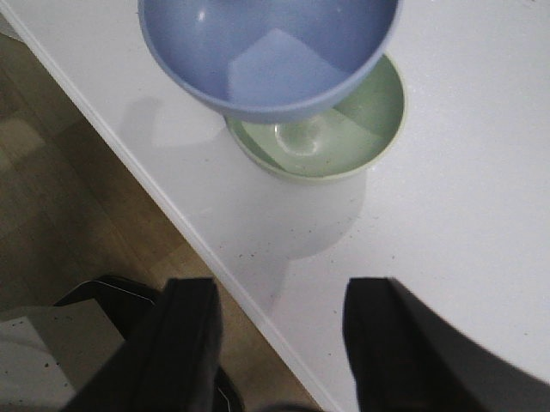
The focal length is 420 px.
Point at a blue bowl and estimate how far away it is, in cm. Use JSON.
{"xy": [260, 60], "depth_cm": 28.0}
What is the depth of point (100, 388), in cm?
7.4
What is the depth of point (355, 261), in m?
0.324
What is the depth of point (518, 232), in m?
0.335
